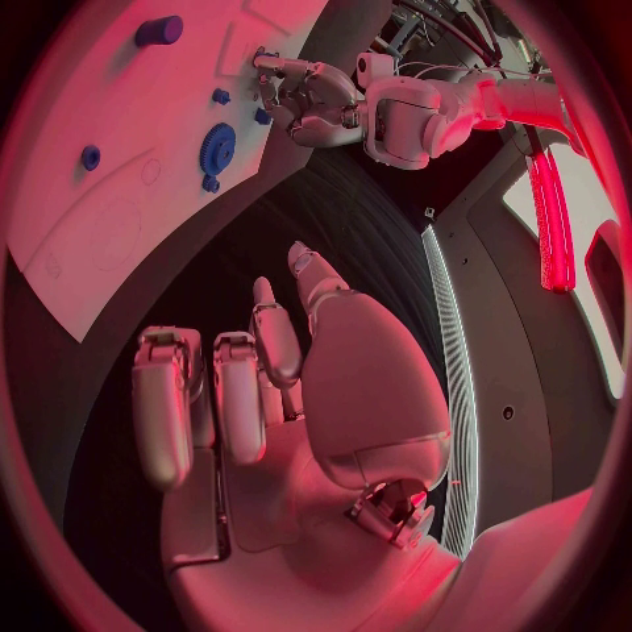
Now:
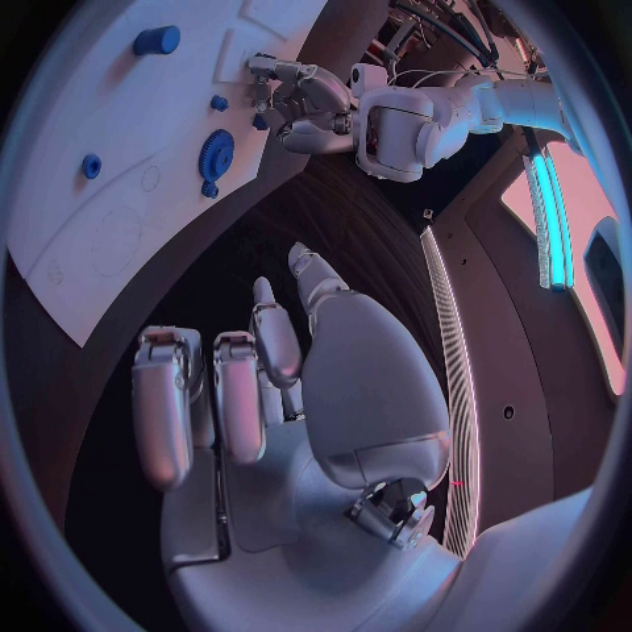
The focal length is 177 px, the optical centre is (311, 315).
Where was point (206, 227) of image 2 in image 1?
[206, 222]
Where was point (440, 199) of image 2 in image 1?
[442, 198]
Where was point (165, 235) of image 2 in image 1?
[165, 229]
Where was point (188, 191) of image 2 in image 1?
[189, 185]
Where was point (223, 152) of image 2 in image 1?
[224, 145]
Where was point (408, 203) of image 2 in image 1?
[410, 201]
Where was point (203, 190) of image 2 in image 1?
[204, 184]
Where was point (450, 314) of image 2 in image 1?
[451, 311]
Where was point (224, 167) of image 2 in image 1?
[225, 162]
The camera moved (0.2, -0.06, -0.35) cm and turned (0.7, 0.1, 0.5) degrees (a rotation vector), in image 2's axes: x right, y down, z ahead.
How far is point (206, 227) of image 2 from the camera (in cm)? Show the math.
Same point in image 1: (206, 222)
Lens distortion: too large to triangulate
Estimated depth ≈ 28.2 cm
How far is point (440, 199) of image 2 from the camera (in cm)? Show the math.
Same point in image 1: (442, 198)
Lens distortion: too large to triangulate
Estimated depth ≈ 210.3 cm
